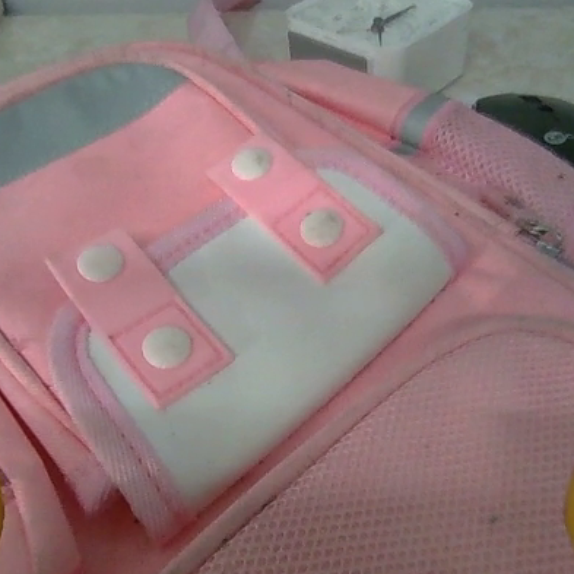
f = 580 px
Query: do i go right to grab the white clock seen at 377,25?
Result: Yep
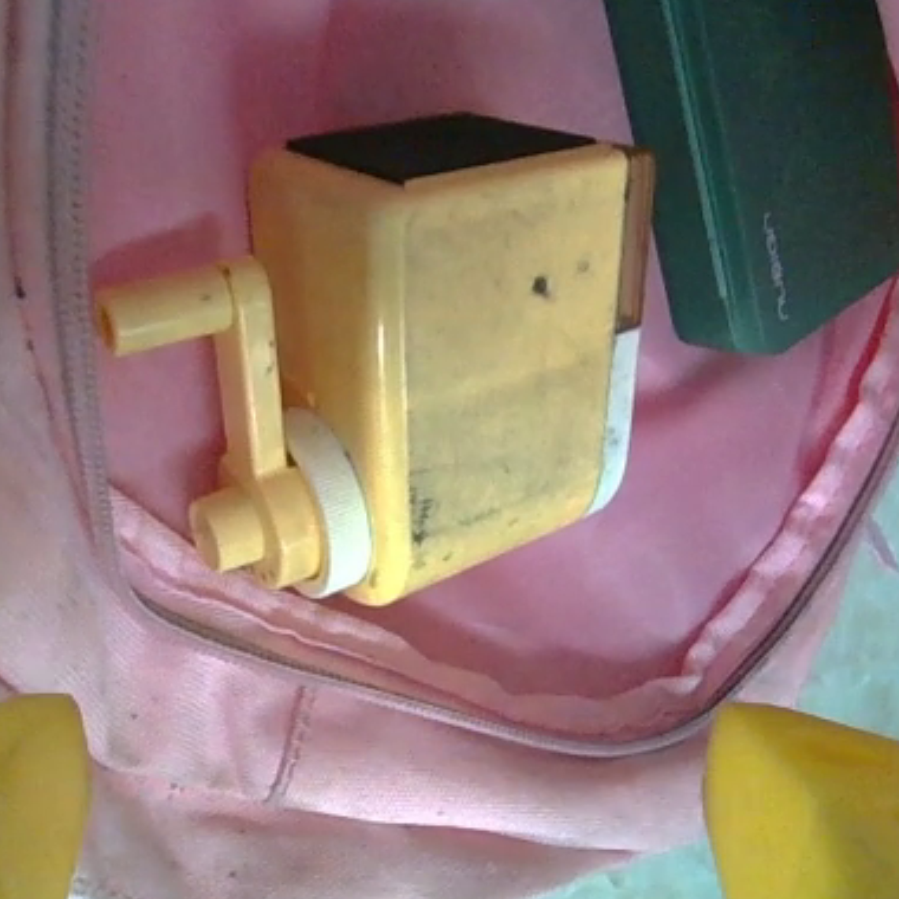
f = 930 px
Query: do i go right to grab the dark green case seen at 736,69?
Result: Yep
